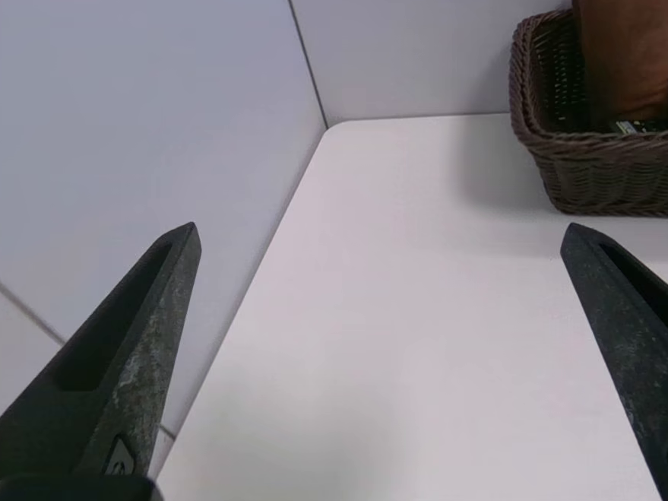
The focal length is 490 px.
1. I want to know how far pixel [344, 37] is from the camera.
522 mm
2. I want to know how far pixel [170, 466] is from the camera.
348 mm
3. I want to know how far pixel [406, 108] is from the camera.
562 mm
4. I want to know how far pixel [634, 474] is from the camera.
274 mm
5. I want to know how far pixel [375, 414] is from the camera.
337 mm
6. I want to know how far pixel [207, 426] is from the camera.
362 mm
